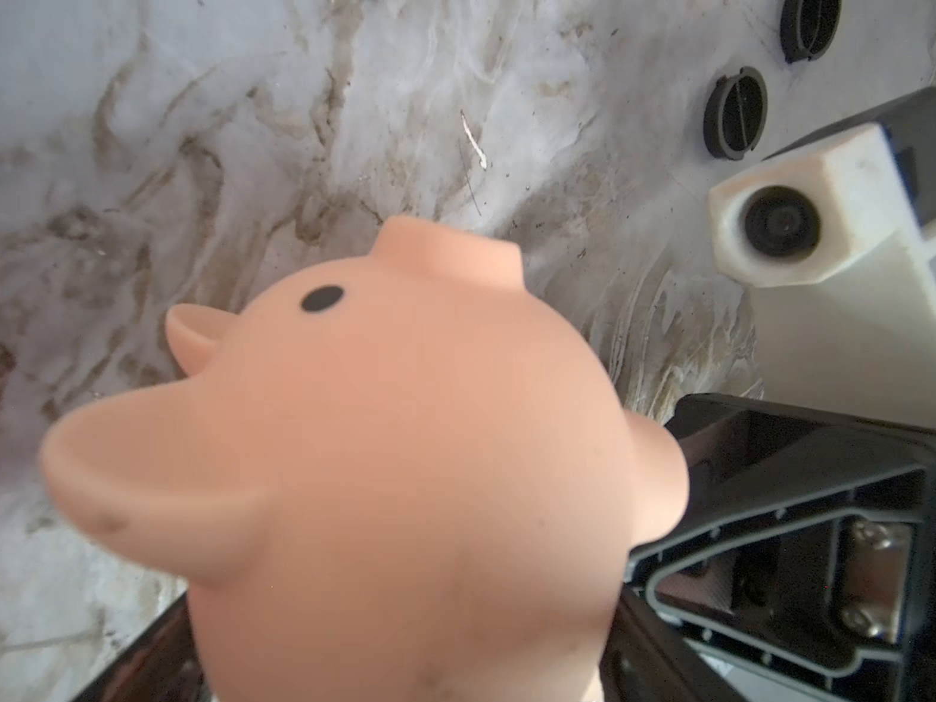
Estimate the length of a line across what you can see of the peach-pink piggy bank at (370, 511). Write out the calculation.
Actual span ≈ 8.3 cm
Endpoints: (199, 653), (580, 337)
Span in the image = √((580 - 199)² + (653 - 337)²) = 495 px
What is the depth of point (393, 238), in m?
0.076
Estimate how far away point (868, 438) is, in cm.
10.2
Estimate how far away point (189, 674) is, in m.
0.077
